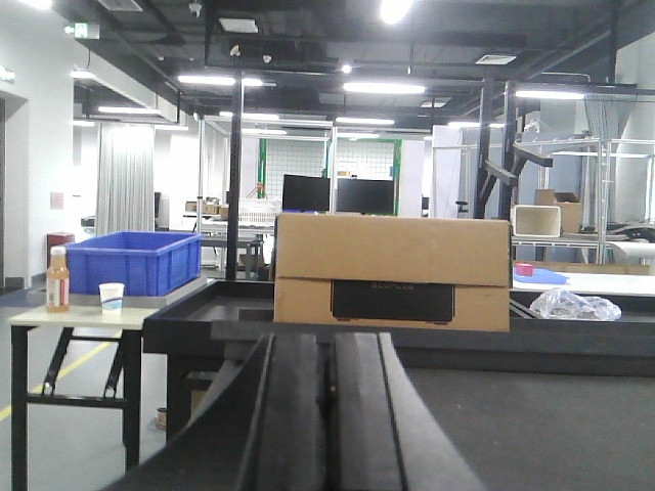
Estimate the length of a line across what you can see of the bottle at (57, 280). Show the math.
Actual size ≈ 18.9 cm
Opposite edges: (57, 247), (57, 311)
Apparent size = 311 - 247 = 64 px
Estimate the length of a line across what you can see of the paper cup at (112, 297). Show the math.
Actual size ≈ 8.0 cm
Opposite edges: (111, 282), (113, 310)
Apparent size = √((113 - 111)² + (310 - 282)²) = 28 px
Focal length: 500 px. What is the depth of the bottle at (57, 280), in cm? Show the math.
Depth = focal length · actual size / apparent size = 500 · 18.9 / 64 = 147.7 cm
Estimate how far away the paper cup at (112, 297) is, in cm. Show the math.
Depth = focal length · actual size / apparent size = 500 · 8.0 / 28 = 142.9 cm
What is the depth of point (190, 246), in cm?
182.3
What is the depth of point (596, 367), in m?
0.96
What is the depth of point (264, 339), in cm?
11.0
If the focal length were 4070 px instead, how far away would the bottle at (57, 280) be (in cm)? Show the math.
Depth = focal length · actual size / apparent size = 4070 · 18.9 / 64 = 1201.9 cm
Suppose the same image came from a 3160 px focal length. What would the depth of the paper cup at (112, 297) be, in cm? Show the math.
Depth = focal length · actual size / apparent size = 3160 · 8.0 / 28 = 902.9 cm
